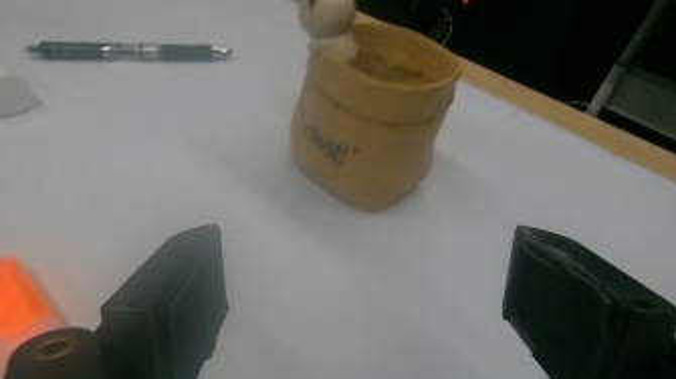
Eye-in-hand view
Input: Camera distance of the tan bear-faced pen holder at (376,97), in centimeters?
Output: The tan bear-faced pen holder at (376,97) sits about 20 cm away.
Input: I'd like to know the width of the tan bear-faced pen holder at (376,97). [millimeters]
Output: Probably around 74 mm.
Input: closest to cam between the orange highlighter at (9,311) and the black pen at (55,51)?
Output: The orange highlighter, by the look of it.
